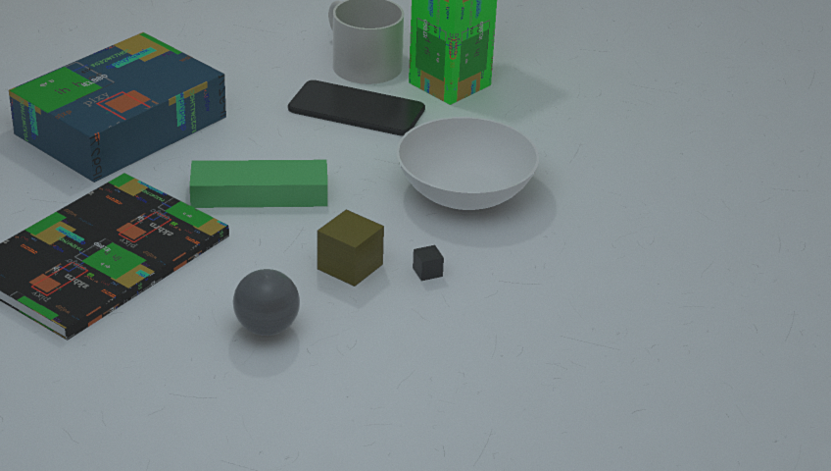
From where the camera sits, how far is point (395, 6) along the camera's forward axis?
2038mm

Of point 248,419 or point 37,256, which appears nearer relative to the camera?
point 248,419

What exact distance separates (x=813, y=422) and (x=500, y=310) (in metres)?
0.334

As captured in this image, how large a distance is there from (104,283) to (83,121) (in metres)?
0.251

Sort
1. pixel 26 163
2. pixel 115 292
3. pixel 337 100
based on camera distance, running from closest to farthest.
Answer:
pixel 115 292 < pixel 26 163 < pixel 337 100

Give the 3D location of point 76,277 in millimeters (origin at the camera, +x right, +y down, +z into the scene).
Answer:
(-349, 43, 1648)

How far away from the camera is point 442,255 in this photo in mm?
1684

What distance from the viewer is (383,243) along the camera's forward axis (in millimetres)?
1694

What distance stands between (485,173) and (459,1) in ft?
0.709

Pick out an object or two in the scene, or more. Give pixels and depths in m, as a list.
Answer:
- block [259,183]: 1.775 m

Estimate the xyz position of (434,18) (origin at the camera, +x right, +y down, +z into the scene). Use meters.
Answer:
(0.023, -0.264, 1.944)

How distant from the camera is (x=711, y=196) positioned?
184.0cm

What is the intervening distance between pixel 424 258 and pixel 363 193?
173 mm

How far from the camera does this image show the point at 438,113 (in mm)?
1971

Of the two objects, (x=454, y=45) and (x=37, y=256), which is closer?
(x=37, y=256)

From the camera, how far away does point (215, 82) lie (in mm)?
1904

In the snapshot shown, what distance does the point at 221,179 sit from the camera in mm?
1781

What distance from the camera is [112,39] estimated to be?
2.096m
